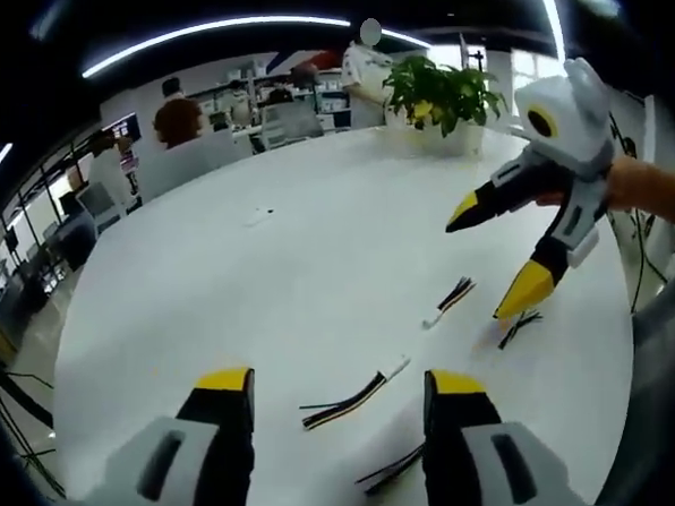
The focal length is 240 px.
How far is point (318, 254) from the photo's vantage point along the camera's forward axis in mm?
299

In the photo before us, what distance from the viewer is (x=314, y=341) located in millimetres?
197

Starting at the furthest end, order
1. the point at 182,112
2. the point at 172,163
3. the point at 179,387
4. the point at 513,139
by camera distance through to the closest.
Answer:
the point at 182,112 → the point at 513,139 → the point at 172,163 → the point at 179,387

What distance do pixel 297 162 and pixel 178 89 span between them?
205.3cm

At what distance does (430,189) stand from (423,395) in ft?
1.268

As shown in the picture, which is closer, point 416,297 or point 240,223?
point 416,297

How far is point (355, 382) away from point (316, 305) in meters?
0.090

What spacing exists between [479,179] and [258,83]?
5.758 meters

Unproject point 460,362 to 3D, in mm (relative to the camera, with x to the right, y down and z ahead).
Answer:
(99, 88, 160)

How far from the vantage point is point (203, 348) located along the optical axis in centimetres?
19.6

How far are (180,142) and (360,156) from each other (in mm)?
2053

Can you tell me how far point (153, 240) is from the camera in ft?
1.340

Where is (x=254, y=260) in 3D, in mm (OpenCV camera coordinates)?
(-110, 10, 302)

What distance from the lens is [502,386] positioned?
0.133m

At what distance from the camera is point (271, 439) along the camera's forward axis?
0.417 feet

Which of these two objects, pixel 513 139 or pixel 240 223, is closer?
pixel 240 223

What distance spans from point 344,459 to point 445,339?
127 millimetres

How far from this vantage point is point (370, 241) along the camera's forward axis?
30.8 centimetres

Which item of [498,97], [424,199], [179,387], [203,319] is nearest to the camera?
[179,387]

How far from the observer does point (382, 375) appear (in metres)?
0.162

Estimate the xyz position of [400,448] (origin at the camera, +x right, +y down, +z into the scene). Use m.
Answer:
(0.041, 0.129, 0.115)

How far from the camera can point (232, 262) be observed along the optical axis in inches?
12.05

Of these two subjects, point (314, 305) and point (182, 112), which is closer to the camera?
point (314, 305)
